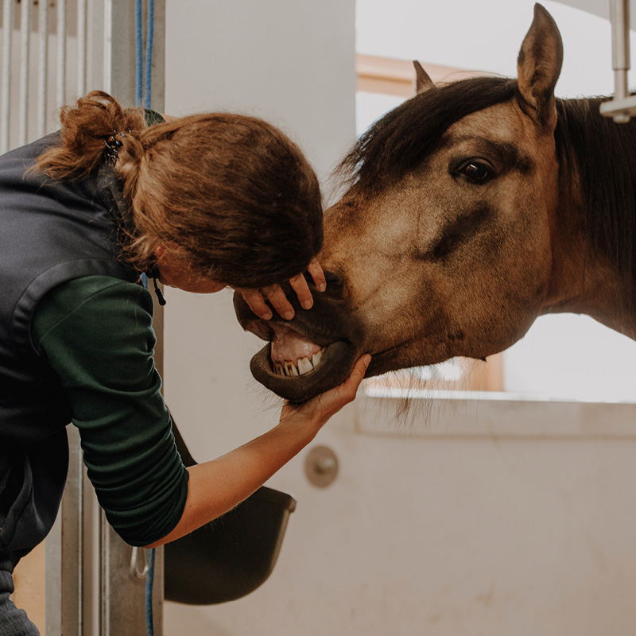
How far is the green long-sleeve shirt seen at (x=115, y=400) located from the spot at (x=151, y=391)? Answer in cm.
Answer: 4.0
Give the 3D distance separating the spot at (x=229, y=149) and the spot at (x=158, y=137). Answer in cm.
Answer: 8.9
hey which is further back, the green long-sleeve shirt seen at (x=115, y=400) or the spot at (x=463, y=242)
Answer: spot at (x=463, y=242)
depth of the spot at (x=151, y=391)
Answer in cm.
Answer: 98.3
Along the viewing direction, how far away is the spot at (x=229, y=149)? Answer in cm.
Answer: 95.2
